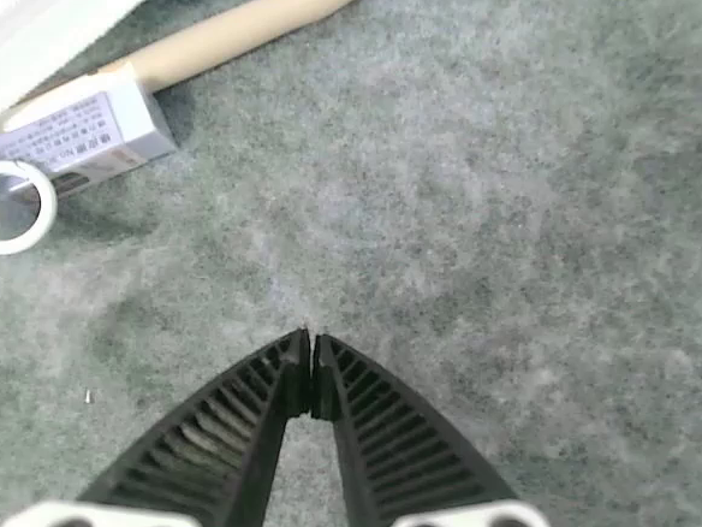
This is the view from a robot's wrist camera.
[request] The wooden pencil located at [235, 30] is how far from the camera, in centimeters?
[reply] roughly 14.3 centimeters
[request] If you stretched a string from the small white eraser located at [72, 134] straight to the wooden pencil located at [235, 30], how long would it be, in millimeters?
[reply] roughly 49 millimeters
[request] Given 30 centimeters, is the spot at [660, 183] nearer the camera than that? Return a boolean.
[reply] true
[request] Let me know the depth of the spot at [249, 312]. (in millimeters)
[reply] roughly 140 millimeters
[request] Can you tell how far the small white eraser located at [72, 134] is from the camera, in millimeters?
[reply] roughly 134 millimeters
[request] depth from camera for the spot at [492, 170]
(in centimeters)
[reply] roughly 13.8 centimeters
